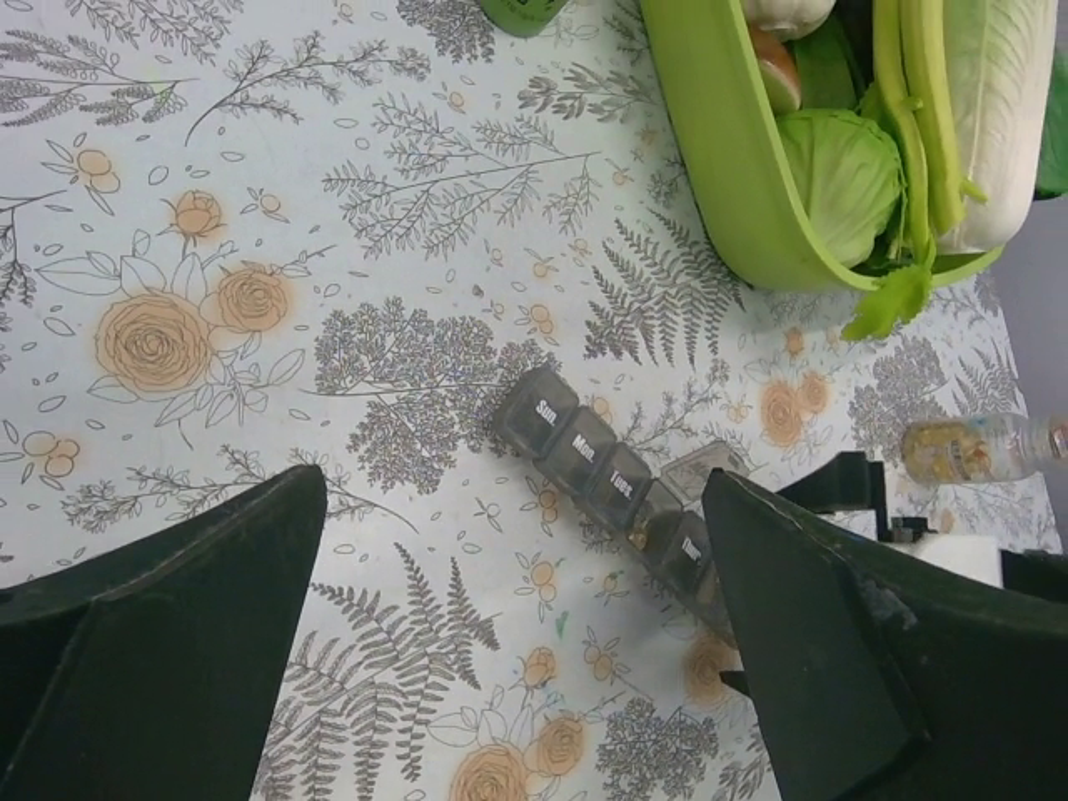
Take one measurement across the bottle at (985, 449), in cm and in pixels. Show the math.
Real size ≈ 4.8 cm
Opposite edges: (983, 415), (987, 482)
Size in pixels = √((987 − 983)² + (482 − 415)²) = 67 px
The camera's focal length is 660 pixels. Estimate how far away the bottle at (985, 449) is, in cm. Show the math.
Distance = focal length × real size ÷ size in pixels = 660 × 4.8 ÷ 67 = 47.3 cm
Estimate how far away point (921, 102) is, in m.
0.363
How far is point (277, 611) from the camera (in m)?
0.124
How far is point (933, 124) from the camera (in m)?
0.362
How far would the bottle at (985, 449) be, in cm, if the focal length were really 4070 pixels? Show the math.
Distance = focal length × real size ÷ size in pixels = 4070 × 4.8 ÷ 67 = 291.6 cm
